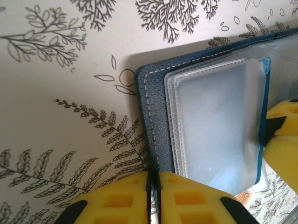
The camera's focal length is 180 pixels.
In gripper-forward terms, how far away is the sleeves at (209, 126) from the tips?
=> 1.1 centimetres ahead.
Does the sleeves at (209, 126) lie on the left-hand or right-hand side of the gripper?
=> Right!
